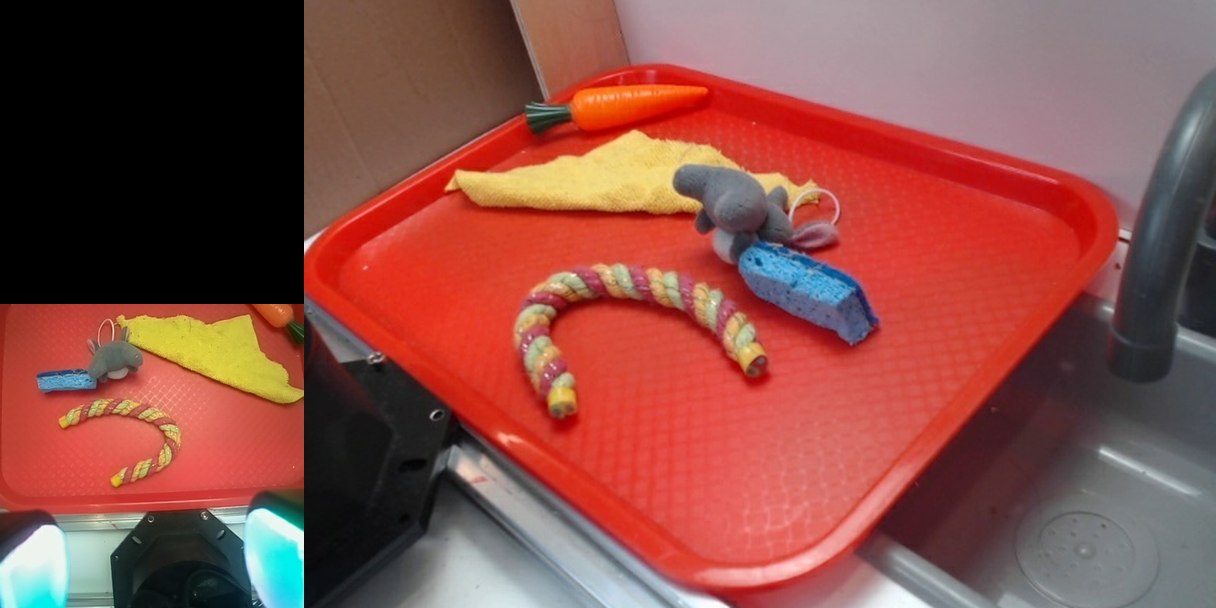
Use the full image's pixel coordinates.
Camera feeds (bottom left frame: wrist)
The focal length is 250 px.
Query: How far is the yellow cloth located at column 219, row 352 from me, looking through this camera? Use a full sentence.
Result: The depth of the yellow cloth located at column 219, row 352 is 28.6 cm.
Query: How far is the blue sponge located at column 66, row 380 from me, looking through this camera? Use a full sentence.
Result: The depth of the blue sponge located at column 66, row 380 is 27.4 cm.
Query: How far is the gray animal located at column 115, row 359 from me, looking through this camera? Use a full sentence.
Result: The depth of the gray animal located at column 115, row 359 is 25.4 cm.
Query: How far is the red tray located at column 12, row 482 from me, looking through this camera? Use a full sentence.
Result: The depth of the red tray located at column 12, row 482 is 28.1 cm.
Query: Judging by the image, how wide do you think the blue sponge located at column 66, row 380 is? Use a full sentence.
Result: To fit around the blue sponge located at column 66, row 380, the fingers should spread 2.3 cm.
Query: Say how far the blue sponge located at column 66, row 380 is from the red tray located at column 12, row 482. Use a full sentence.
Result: The red tray located at column 12, row 482 lies at a distance from the blue sponge located at column 66, row 380 of about 13.3 cm.
